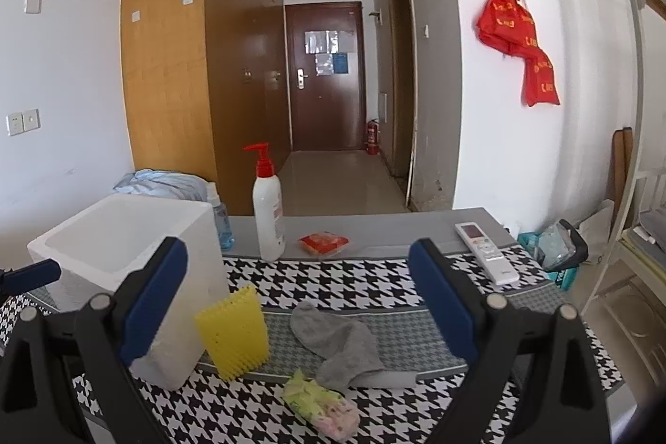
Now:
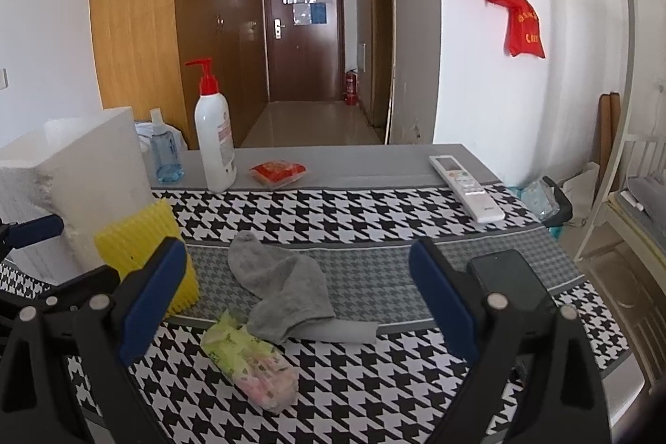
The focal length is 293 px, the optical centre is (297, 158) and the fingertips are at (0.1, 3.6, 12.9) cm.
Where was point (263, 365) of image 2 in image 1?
[334, 408]
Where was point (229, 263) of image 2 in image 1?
[291, 328]
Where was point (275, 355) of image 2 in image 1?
[341, 400]
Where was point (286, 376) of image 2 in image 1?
[351, 415]
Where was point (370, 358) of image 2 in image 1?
[411, 398]
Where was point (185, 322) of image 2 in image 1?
[259, 378]
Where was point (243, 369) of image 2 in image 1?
[318, 412]
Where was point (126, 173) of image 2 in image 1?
[211, 265]
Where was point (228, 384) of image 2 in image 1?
[301, 424]
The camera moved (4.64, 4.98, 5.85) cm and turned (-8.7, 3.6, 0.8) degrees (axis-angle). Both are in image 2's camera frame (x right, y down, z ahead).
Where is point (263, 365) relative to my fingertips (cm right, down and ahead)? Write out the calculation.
Match in image 1: (334, 408)
Lens distortion: too large to triangulate
Depth ≈ 16.6 cm
Right of the camera ≈ -2.3 cm
Down from the camera ≈ 14.4 cm
From the fingertips = (right, down, depth) − fingertips = (-2.3, 14.4, 16.6) − (0.1, 3.6, 12.9) = (-2.4, 10.8, 3.7) cm
Between the fingers? no
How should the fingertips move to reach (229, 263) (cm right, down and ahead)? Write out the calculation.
Match in image 1: (291, 328)
Lens distortion: too large to triangulate
Depth ≈ 28.7 cm
Right of the camera ≈ -7.1 cm
Down from the camera ≈ 11.0 cm
From the fingertips = (right, down, depth) − fingertips = (-7.1, 11.0, 28.7) − (0.1, 3.6, 12.9) = (-7.2, 7.4, 15.8) cm
Between the fingers? no
